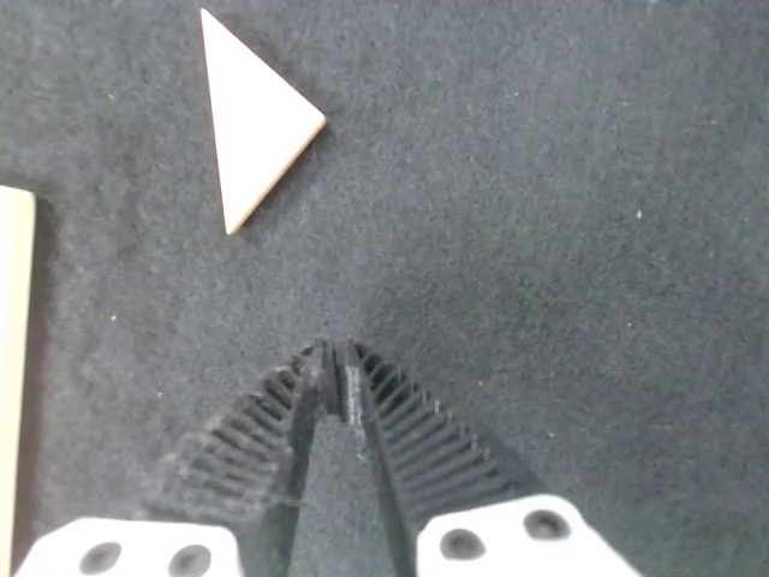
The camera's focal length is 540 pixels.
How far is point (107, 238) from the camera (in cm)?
13.2
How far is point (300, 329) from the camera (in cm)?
13.7
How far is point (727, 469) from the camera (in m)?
0.146
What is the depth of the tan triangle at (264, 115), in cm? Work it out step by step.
Real size: about 2.3 cm
Opposite edges: (213, 121), (318, 109)
Size in pixels = sqrt((318 - 213)^2 + (121 - 109)^2) = 106 px
Distance from the camera = focal length * real size / size in pixels = 540 * 2.3 / 106 = 11.7 cm
